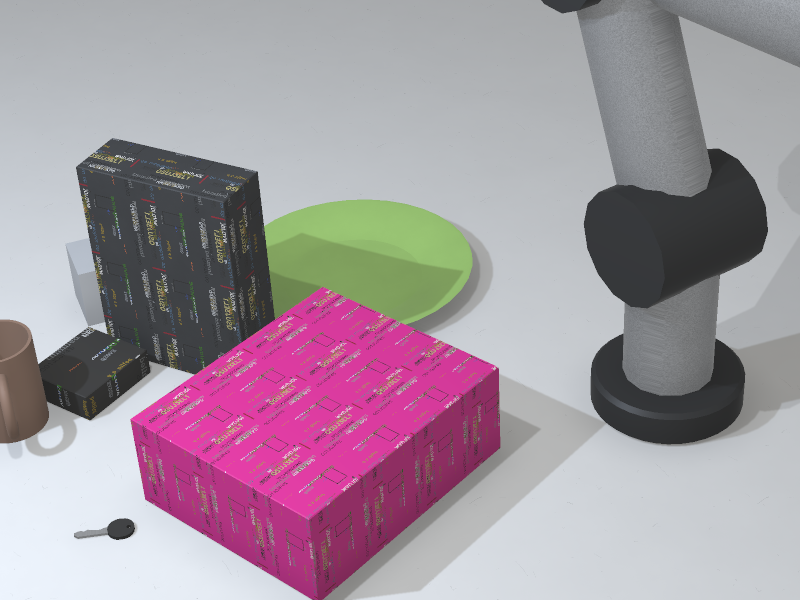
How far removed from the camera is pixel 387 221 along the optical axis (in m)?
1.79

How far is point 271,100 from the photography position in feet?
6.72

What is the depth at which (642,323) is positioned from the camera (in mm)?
1454

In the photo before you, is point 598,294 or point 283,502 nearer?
point 283,502

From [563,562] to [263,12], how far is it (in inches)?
43.83

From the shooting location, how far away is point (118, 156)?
1.53 metres

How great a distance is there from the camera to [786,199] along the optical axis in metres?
1.80

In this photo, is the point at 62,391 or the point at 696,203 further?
the point at 62,391

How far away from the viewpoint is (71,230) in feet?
6.00

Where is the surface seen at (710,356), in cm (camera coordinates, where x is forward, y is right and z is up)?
(148.3, 27.5, -5.0)

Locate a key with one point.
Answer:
(112, 530)

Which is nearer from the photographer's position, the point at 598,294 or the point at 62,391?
the point at 62,391

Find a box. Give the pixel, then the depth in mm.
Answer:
(176,251), 1521 mm

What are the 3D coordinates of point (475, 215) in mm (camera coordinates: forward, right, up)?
(1810, 82, 91)

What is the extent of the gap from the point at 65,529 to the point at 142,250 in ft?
0.88

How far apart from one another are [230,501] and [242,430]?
6.2 centimetres

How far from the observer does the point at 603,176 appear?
1863 millimetres

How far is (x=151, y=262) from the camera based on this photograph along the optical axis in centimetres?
154.5

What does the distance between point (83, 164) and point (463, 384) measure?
0.41 metres
